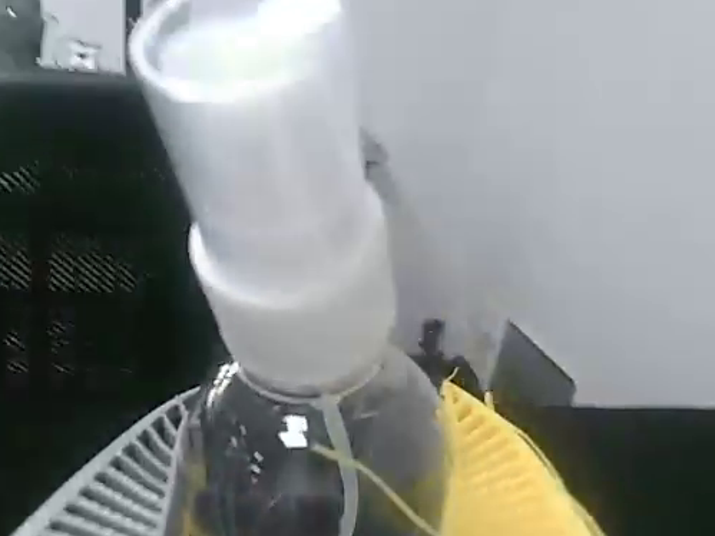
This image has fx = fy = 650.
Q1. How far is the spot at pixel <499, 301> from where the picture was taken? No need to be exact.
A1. About 148cm

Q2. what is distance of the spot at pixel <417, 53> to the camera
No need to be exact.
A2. About 164cm

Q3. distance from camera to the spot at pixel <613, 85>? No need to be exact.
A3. About 108cm

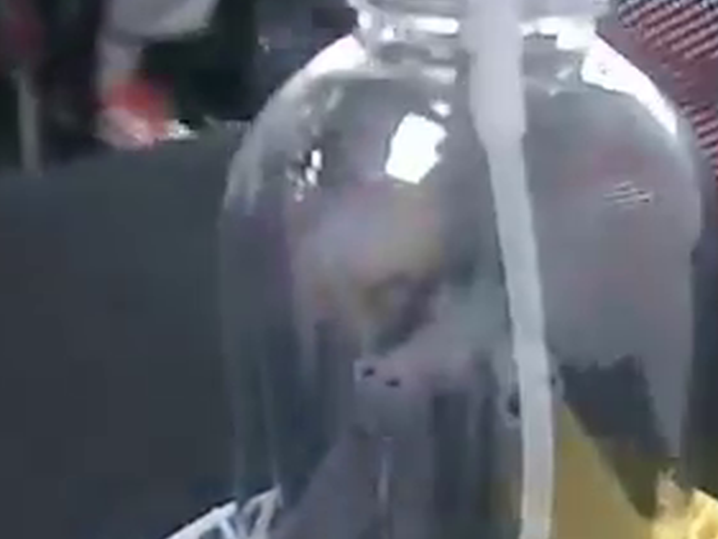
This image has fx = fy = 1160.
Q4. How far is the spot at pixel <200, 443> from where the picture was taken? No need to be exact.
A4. About 33cm

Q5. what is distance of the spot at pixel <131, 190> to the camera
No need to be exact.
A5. About 45cm

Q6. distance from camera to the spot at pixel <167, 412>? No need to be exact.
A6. About 34cm

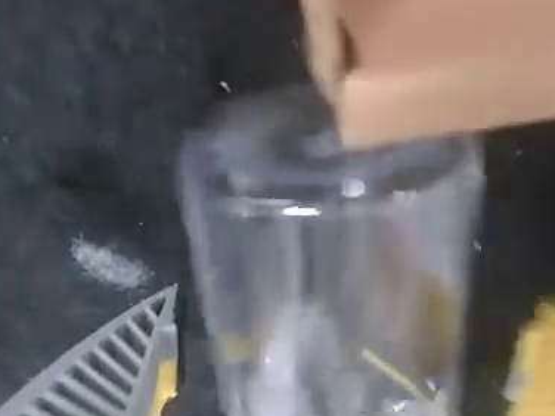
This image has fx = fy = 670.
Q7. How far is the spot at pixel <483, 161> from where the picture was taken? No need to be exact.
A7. About 13cm

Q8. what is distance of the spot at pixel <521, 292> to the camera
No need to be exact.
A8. About 14cm

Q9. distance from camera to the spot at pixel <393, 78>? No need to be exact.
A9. About 6cm

